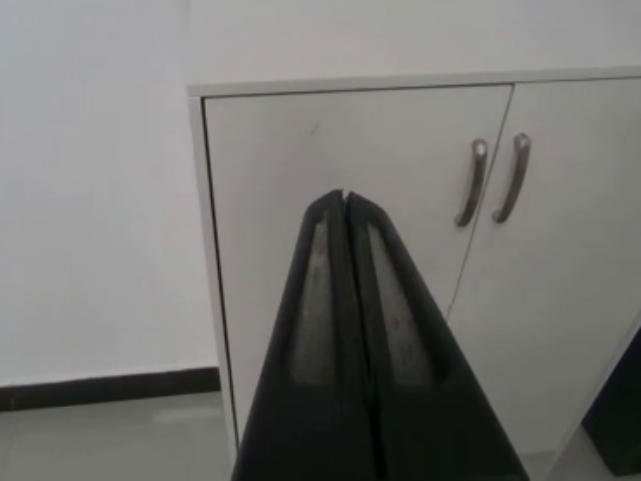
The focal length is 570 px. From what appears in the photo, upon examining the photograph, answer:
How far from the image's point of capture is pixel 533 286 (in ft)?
1.997

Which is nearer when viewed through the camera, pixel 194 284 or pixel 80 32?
pixel 80 32

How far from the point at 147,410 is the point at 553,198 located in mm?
810

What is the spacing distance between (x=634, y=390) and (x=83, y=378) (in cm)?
92.2

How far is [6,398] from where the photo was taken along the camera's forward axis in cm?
98.1

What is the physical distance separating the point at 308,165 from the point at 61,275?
1.827 feet

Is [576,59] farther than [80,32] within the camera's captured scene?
No

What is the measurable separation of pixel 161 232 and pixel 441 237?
0.445 m

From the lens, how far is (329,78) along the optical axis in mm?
401

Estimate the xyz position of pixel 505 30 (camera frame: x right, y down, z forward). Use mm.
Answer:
(160, -183, 497)

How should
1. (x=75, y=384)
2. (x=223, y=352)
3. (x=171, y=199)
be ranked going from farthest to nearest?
(x=75, y=384)
(x=171, y=199)
(x=223, y=352)

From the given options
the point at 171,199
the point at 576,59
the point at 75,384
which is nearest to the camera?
the point at 576,59

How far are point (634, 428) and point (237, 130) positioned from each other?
849mm

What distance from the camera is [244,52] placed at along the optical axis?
0.426 metres

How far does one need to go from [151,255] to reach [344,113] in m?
0.511

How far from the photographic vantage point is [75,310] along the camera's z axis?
0.885m

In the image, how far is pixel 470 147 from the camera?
0.473 metres

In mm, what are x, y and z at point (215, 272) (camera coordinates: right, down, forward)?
(-92, 28, 488)

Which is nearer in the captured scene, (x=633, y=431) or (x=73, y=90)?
(x=73, y=90)

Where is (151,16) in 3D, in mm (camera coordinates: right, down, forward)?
(-190, -250, 623)

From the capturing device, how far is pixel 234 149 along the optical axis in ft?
1.372

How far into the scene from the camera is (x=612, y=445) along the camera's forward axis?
97.7cm

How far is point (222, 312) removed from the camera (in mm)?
527
